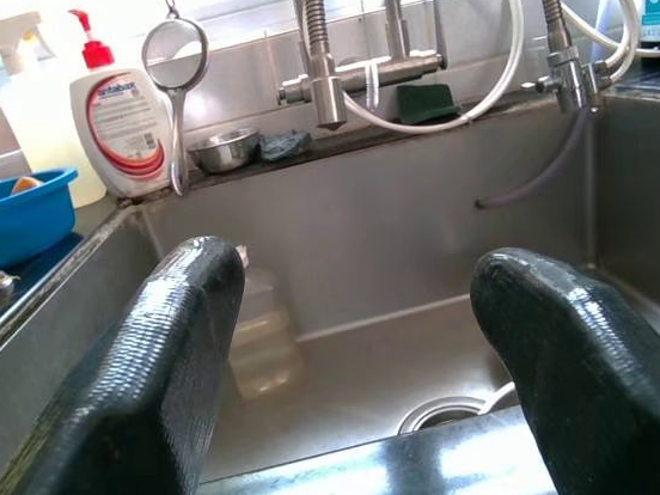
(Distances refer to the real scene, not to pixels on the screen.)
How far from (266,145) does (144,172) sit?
0.134m

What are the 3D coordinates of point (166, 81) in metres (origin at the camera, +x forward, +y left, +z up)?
(0.523, 0.180, 0.183)

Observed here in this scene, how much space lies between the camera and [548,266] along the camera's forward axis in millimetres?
81

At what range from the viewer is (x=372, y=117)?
49.9 centimetres

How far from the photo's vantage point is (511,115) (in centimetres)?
52.7

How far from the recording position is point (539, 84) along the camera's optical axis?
1.313ft

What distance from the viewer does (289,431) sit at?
48.3cm

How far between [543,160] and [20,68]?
1.923 ft

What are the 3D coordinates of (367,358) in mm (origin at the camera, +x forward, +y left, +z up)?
(554, -43, -126)

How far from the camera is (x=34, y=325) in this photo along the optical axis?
30.4 centimetres

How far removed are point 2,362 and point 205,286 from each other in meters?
0.260

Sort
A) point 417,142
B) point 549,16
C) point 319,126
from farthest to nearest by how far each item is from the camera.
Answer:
point 417,142
point 549,16
point 319,126

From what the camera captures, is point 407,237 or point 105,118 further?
point 407,237

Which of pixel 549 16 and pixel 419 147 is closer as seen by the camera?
pixel 549 16

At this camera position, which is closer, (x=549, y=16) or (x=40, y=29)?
(x=549, y=16)

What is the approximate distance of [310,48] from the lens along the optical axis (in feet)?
1.133

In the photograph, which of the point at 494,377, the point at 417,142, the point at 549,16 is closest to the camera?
the point at 549,16

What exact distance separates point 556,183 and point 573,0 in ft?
0.682

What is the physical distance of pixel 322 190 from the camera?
1.764 ft

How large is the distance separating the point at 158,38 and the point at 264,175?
19.1 centimetres

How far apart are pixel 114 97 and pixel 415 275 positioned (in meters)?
0.391

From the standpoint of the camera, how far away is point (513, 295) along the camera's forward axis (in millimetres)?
86

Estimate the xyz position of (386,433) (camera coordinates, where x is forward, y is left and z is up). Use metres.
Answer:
(0.454, -0.053, -0.174)
